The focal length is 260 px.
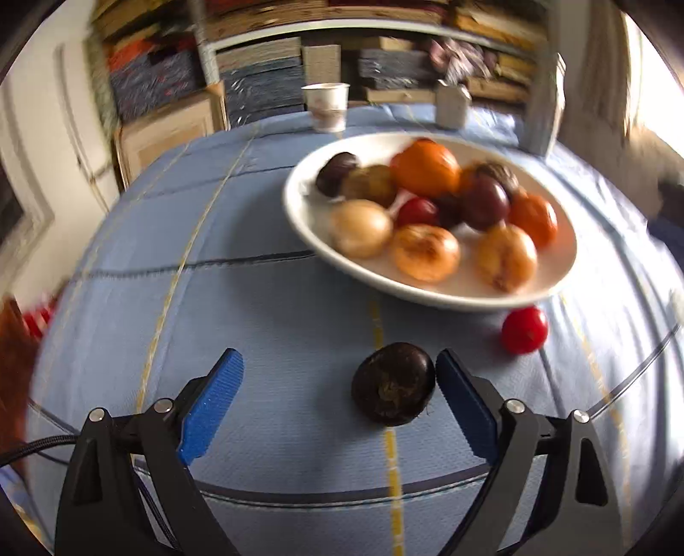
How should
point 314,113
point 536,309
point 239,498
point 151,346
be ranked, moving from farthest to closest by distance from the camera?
point 314,113 > point 151,346 > point 536,309 > point 239,498

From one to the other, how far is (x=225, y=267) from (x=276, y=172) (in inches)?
6.36

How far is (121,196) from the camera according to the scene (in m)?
0.315

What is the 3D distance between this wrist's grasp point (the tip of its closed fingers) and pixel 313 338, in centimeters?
2.7

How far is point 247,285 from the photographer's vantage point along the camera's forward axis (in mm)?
183

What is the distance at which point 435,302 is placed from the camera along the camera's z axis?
121 millimetres

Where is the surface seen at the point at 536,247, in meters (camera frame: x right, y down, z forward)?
(0.151, -0.026, 0.158)

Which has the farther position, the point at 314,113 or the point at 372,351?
the point at 314,113

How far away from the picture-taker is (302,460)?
108 millimetres

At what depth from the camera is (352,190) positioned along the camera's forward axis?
0.189 meters

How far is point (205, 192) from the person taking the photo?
28.6cm

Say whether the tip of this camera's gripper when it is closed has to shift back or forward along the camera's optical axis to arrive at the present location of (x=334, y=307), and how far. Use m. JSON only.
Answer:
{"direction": "forward", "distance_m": 0.036}

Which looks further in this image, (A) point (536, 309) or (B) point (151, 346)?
(B) point (151, 346)

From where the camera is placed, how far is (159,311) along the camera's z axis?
172 millimetres

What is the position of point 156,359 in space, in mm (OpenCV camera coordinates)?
(-126, 54, 145)

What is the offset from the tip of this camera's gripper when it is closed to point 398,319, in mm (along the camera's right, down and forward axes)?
(37, -12, 27)

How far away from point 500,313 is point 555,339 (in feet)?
0.164

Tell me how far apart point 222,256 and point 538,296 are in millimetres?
228

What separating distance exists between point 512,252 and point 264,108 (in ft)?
4.256

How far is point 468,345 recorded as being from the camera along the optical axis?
141 mm

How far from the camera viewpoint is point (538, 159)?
0.330 m

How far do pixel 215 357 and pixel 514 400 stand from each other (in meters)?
0.158

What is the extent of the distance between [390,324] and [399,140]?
9.21 inches

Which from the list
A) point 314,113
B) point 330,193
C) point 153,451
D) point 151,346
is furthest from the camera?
point 314,113

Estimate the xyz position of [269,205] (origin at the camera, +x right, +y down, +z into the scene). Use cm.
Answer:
(-6.8, -7.6, 24.9)

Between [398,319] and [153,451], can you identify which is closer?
[153,451]

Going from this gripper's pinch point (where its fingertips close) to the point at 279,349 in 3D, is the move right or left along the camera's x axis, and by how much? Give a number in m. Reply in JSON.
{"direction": "left", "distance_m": 0.035}
